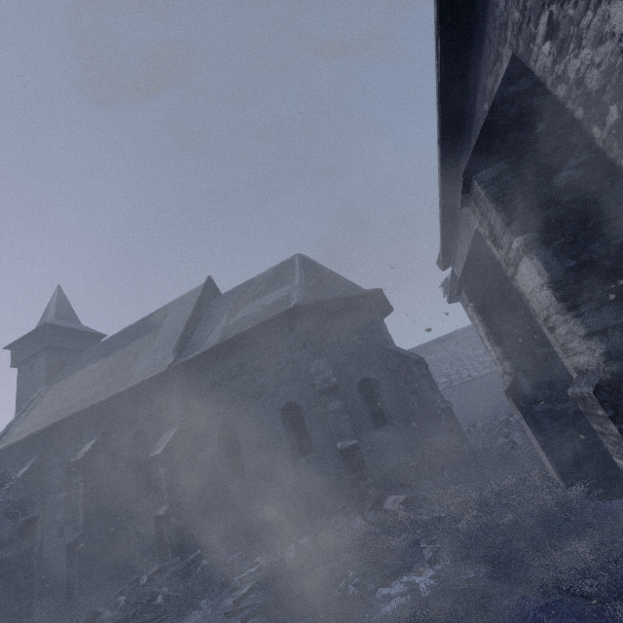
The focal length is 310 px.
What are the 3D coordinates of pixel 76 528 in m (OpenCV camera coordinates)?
(-8.97, 8.26, 11.88)

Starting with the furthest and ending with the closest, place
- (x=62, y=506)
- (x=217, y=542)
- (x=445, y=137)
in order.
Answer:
1. (x=62, y=506)
2. (x=217, y=542)
3. (x=445, y=137)

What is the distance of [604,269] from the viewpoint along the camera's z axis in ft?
9.54

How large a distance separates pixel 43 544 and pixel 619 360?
20.8 meters

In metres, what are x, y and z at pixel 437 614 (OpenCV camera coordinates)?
(1.50, 3.60, 3.70)

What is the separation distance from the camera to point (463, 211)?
789cm

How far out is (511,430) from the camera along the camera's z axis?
1371 centimetres

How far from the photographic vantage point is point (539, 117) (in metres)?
3.39

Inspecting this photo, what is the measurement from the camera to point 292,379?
11.6 metres

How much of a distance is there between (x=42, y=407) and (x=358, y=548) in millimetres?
19879

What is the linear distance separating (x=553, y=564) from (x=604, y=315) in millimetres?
3335

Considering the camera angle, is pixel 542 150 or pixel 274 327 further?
pixel 274 327

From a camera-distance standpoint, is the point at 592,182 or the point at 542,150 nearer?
the point at 592,182

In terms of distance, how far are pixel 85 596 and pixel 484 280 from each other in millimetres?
16022

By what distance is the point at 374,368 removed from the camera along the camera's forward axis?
12016 millimetres

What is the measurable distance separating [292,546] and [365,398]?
16.6 feet

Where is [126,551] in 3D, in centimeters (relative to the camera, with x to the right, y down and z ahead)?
(-722, 935, 1213)

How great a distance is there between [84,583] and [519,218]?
16693 mm

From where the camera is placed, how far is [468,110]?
530cm

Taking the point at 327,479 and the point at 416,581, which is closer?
the point at 416,581

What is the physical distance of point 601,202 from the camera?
3.03 metres

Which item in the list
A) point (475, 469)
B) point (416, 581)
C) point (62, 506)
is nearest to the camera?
point (416, 581)

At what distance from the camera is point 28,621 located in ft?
26.2
